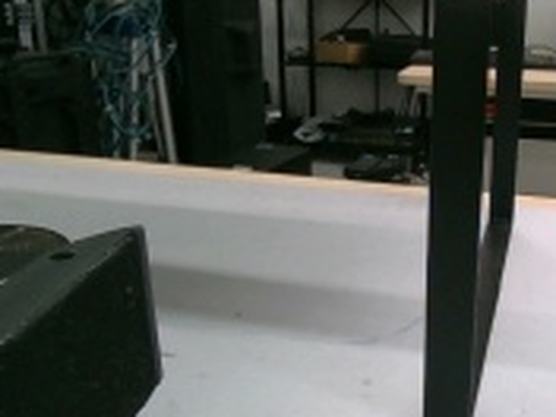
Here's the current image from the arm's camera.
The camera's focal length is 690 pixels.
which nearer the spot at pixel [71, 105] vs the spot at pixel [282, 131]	The spot at pixel [71, 105]
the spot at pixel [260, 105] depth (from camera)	8.9ft
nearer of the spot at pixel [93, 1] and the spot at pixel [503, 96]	The spot at pixel [503, 96]
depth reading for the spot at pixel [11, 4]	8.1ft
